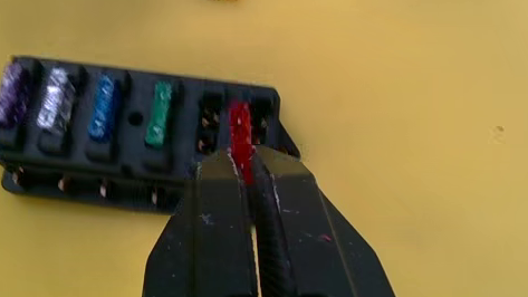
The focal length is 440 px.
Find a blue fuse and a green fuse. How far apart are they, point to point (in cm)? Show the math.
Blue fuse: at (106, 103), depth ≈ 13.6 cm
Green fuse: at (155, 134), depth ≈ 13.3 cm
Offset across the image ≈ 1.8 cm
Depth offset = 13.6 − 13.3 = 0.3 cm
Total distance = √(offset across the image² + depth offset²) = √(1.8² + 0.3²) = 1.8 cm
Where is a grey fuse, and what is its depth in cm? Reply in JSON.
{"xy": [57, 108], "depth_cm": 13.6}
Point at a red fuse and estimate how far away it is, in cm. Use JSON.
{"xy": [240, 117], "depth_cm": 11.7}
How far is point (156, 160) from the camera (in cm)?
13.3
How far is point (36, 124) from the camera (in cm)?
13.8
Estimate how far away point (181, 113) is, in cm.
14.0
